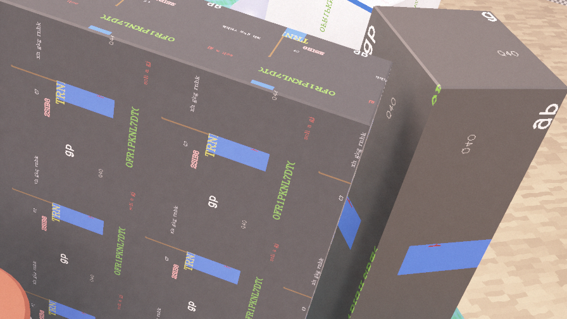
Work out how far pixel (363,233) is from the camera's viewpoint. Roughly is fine.
about 38 centimetres

Where along the depth axis is pixel (373,204), counting from the camera? Roughly is fine.
about 36 centimetres

How much more depth does pixel (428,218) have than pixel (56,24)? Roughly is fine.
about 6 centimetres

Not the pixel distance, the real one: how far is pixel (373,204) from pixel (363,233)? Roughly is fine.
about 2 centimetres

Report the depth value at pixel (429,42). Roughly is fine.
about 34 centimetres

Check whether the distance from the camera to pixel (250,261) exceeds 20 centimetres.
yes

